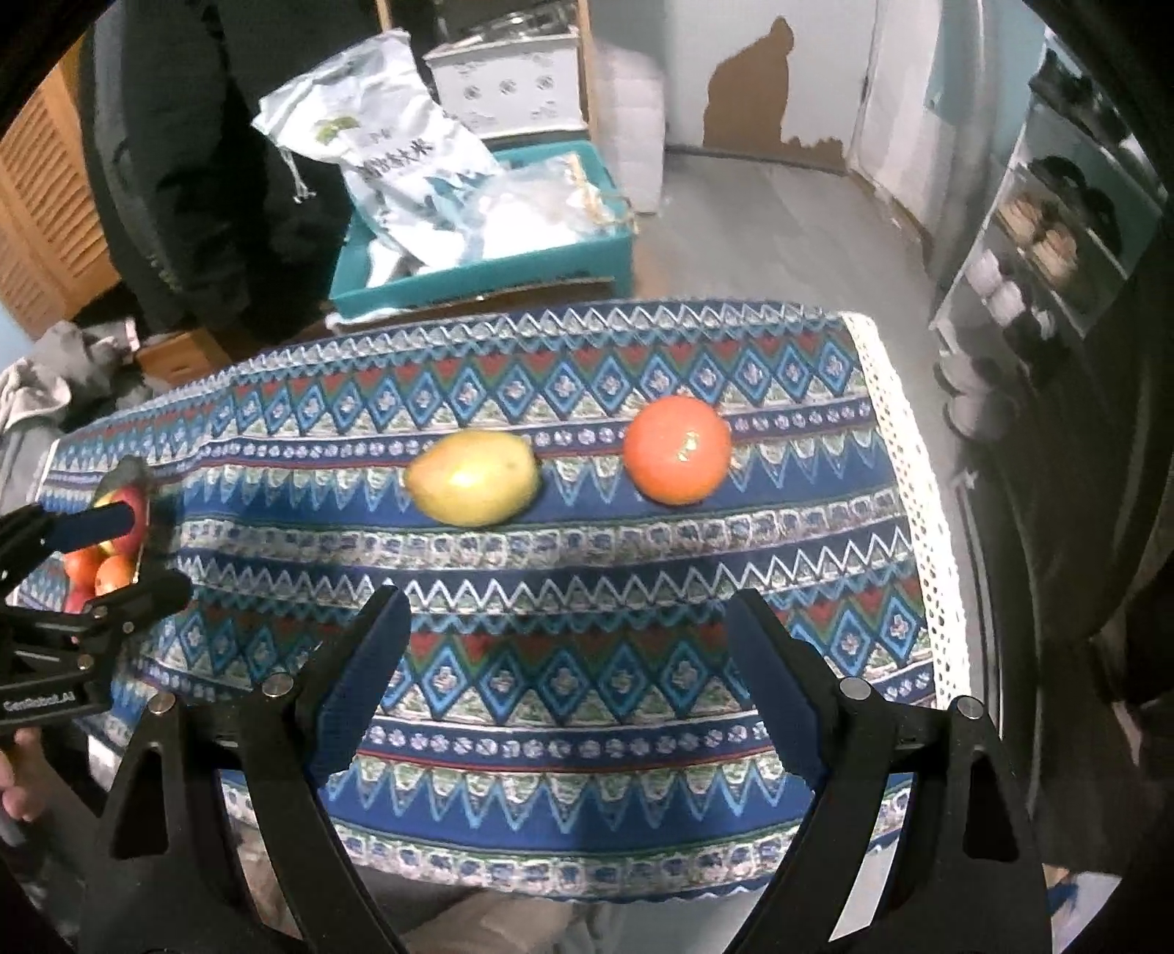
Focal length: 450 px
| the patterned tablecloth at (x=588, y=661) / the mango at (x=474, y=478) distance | 12.5 centimetres |
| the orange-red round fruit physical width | 6.6 centimetres |
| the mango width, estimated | 7.7 centimetres |
